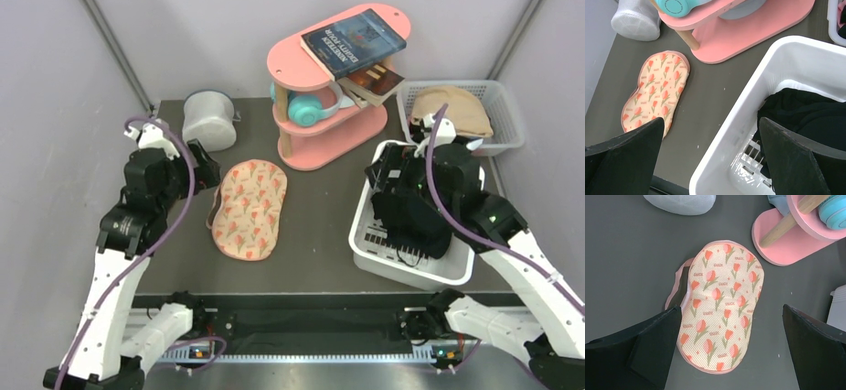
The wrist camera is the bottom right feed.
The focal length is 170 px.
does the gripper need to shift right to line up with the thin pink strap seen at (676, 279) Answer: No.
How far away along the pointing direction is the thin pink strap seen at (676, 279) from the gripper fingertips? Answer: 20.4 cm.
